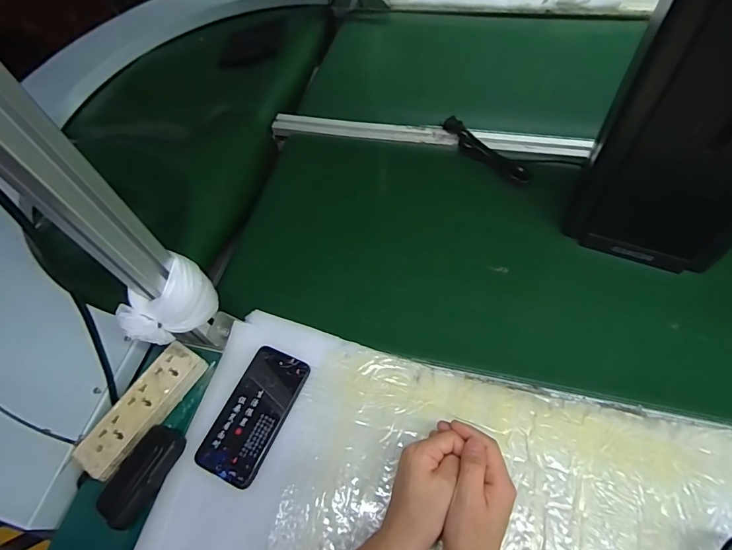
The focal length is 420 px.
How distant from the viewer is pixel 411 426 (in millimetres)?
497

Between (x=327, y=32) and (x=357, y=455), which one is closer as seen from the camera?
(x=357, y=455)

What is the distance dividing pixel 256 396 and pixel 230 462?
76mm

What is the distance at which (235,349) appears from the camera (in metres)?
0.557

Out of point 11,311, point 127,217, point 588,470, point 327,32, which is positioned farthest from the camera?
point 327,32

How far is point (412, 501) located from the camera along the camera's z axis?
0.393 meters

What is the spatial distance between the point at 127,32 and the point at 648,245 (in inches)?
48.43

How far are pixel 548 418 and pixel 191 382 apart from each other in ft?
1.450

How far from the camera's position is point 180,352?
554mm

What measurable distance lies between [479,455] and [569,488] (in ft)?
0.420

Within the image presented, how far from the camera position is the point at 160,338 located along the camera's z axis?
0.469 meters

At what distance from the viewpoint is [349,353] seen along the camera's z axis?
1.800 ft

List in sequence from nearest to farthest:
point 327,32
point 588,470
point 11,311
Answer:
1. point 588,470
2. point 11,311
3. point 327,32

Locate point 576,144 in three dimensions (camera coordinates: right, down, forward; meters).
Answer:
(0.346, -0.214, 0.695)

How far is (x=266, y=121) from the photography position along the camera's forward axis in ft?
2.681

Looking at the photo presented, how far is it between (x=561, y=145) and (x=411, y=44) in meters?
0.517

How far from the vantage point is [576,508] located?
439mm

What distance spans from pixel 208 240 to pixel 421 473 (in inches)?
20.38

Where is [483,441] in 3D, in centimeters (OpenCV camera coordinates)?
(11.5, 16.4, 41.6)

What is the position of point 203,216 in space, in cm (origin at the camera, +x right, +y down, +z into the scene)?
(-27.7, -10.0, 72.0)

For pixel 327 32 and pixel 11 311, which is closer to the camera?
pixel 11 311

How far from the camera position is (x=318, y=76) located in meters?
0.979
